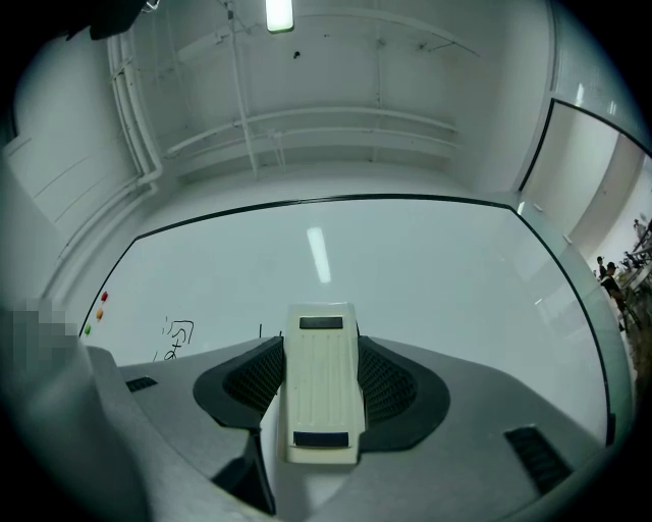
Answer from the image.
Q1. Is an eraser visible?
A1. Yes.

